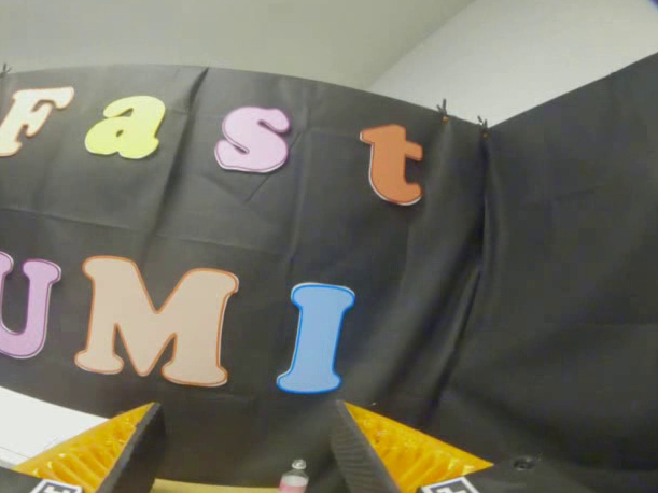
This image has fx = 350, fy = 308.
Between the surface at (51, 177) and the small bottle at (293, 488), the greater distance from the camera belongs to the surface at (51, 177).
The actual distance between the surface at (207, 281) and the surface at (164, 99) is close to 62.0 cm.
Measured from the camera, the closer of the surface at (432, 321) and the surface at (243, 2) is the surface at (432, 321).
